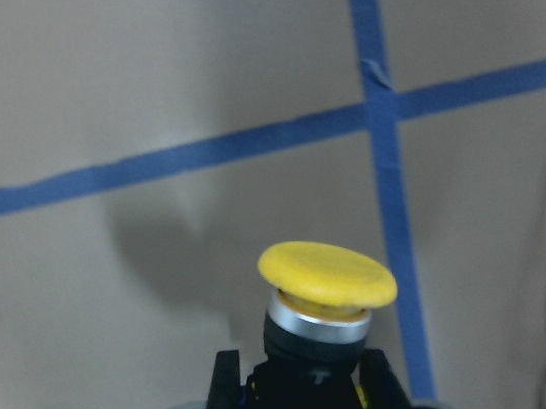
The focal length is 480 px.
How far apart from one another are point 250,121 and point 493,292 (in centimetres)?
10.8

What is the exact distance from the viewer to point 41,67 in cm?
16.0

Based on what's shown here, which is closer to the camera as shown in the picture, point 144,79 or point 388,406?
point 388,406

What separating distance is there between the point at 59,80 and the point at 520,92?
158 mm

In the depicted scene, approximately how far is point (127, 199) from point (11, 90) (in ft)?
0.176

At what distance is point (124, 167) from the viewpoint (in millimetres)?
165

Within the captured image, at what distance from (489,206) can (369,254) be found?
4.5cm

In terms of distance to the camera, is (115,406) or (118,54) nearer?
(118,54)

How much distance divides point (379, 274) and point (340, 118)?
0.187 ft

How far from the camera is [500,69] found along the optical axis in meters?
0.163

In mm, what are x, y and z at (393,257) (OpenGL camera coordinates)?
(44, -20, -175)

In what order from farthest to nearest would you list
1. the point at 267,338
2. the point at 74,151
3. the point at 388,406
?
the point at 74,151
the point at 267,338
the point at 388,406

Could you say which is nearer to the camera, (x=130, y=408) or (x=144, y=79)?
(x=144, y=79)

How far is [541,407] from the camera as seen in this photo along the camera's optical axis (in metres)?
0.185

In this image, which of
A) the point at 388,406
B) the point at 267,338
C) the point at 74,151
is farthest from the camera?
the point at 74,151

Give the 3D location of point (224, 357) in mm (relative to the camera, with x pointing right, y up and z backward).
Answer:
(-15, -47, -145)

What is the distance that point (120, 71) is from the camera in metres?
0.158

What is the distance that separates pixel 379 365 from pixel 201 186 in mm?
82

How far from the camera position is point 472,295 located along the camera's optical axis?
176 mm

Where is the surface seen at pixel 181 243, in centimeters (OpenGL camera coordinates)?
(-3.3, -1.4, -16.8)

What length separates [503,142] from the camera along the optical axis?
167mm

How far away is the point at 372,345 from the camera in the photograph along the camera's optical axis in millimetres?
180

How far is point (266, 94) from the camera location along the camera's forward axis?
0.161 meters
